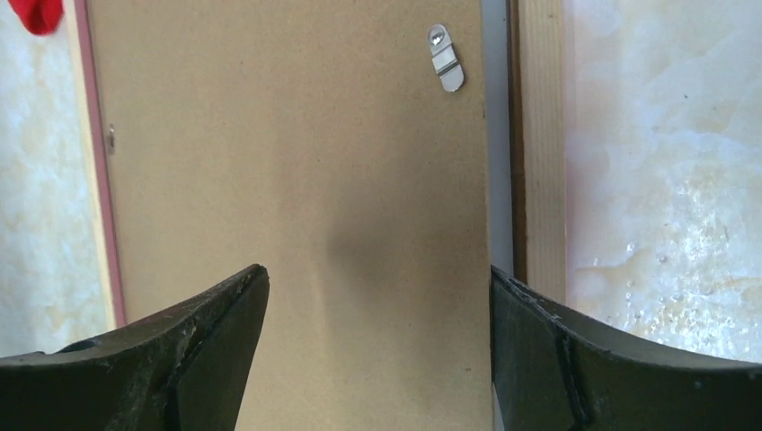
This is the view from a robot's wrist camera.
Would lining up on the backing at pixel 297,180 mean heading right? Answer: no
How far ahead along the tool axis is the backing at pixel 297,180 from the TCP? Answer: 5.6 cm
